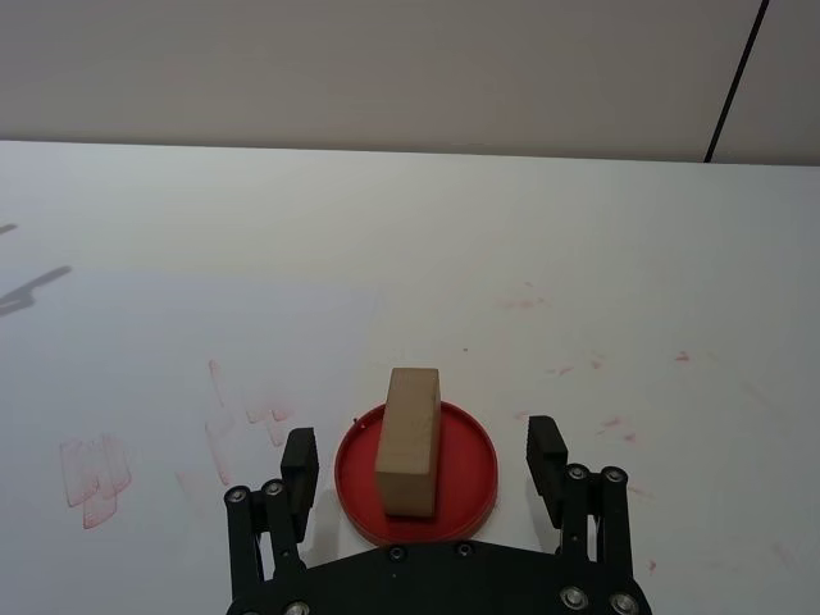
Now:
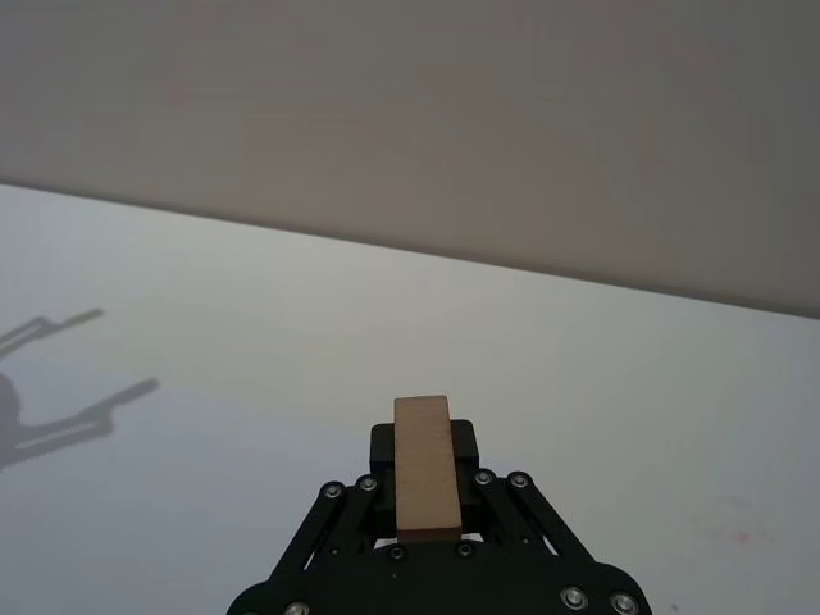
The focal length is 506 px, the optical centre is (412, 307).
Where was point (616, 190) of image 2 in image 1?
[451, 68]
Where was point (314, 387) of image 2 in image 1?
[204, 257]
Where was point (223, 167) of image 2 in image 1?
[110, 96]
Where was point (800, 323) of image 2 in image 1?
[616, 164]
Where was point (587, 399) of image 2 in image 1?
[429, 237]
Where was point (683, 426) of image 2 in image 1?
[503, 245]
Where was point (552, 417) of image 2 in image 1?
[399, 252]
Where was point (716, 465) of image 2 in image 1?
[524, 267]
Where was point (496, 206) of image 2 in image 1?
[356, 99]
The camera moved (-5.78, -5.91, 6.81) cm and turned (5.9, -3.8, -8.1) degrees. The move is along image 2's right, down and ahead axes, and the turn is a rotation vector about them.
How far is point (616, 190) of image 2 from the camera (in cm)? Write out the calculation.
In image 1: (451, 68)
Lens distortion: small
Without the rotation = (451, 68) rotated by (-5.9, 3.8, 8.1) degrees = (511, 137)
Disparity in x = 511 − 616 = -105 px
Pixels from centre = 511 − 412 = 99 px
Depth = (focal length × move right − pixels from centre × move ahead) ÷ disparity = (506 × (-5.78) − 99 × 6.81) ÷ (-105) = (-2924.68 − 674.19) ÷ (-105) = -3598.87 ÷ (-105) = 34.3 cm
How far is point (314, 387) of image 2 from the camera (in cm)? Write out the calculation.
In image 1: (204, 257)
Lens distortion: small
Without the rotation = (204, 257) rotated by (-5.9, 3.8, 8.1) degrees = (249, 284)
Disparity in y = 284 − 387 = -103 px
Pixels from centre = 284 − 307 = -23 px
Depth = (focal length × move down − pixels from centre × move ahead) ÷ disparity = (506 × (-5.91) − (-23) × 6.81) ÷ (-103) = (-2990.46 − (-156.63)) ÷ (-103) = -2833.83 ÷ (-103) = 27.5 cm
